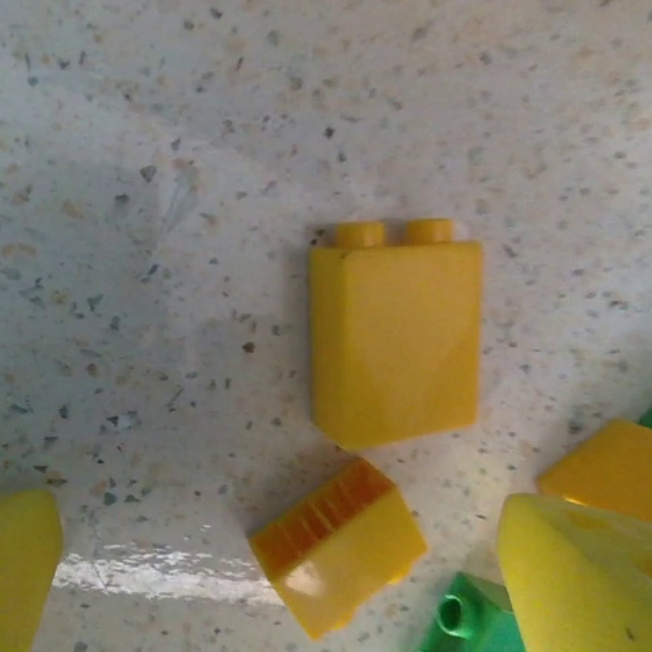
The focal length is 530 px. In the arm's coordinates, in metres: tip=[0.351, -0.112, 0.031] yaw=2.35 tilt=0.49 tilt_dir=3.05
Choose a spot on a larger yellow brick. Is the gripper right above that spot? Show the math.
Larger yellow brick: at (394, 340)
Going straight down, the gripper lands at: (242, 473)
Error right in the image ≈ 0.025 m
Error up in the image ≈ 0.030 m
Image right, in the arm's axes = (cos(yaw), sin(yaw)) = (cos(2.35), sin(2.35)) = (-0.703, 0.711)
Image up, in the arm's axes = (-sin(yaw), cos(yaw)) = (-0.711, -0.703)
Move = error right × image right + error up × image up = 0.025 × (-0.703, 0.711) + 0.030 × (-0.711, -0.703) = (-0.039, -0.003) m
New position = tip + move = (0.351, -0.112) + (-0.039, -0.003) = (0.312, -0.115) m
Length of the move = √((-0.039)² + (-0.003)²) = 0.039 m
Lined up (within 0.02 m)? 0.039 ≥ 0.02, so no
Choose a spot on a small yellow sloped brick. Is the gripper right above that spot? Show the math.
Small yellow sloped brick: at (338, 542)
Going straight down, the gripper lands at: (242, 473)
Error right in the image ≈ 0.015 m
Error up in the image ≈ -0.011 m
Image right, in the arm's axes = (cos(yaw), sin(yaw)) = (cos(2.35), sin(2.35)) = (-0.703, 0.711)
Image up, in the arm's axes = (-sin(yaw), cos(yaw)) = (-0.711, -0.703)
Move = error right × image right + error up × image up = 0.015 × (-0.703, 0.711) + (-0.011) × (-0.711, -0.703) = (-0.003, 0.018) m
New position = tip + move = (0.351, -0.112) + (-0.003, 0.018) = (0.348, -0.094) m
Length of the move = √((-0.003)² + 0.018²) = 0.018 m
Lined up (within 0.02 m)? 0.018 < 0.02, so yes
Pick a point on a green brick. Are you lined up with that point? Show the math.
Green brick: at (463, 622)
Going straight down, the gripper lands at: (242, 473)
Error right in the image ≈ 0.051 m
Error up in the image ≈ -0.042 m
Image right, in the arm's axes = (cos(yaw), sin(yaw)) = (cos(2.35), sin(2.35)) = (-0.703, 0.711)
Image up, in the arm's axes = (-sin(yaw), cos(yaw)) = (-0.711, -0.703)
Move = error right × image right + error up × image up = 0.051 × (-0.703, 0.711) + (-0.042) × (-0.711, -0.703) = (-0.006, 0.066) m
New position = tip + move = (0.351, -0.112) + (-0.006, 0.066) = (0.345, -0.046) m
Length of the move = √((-0.006)² + 0.066²) = 0.066 m
Lined up (within 0.02 m)? 0.066 ≥ 0.02, so no
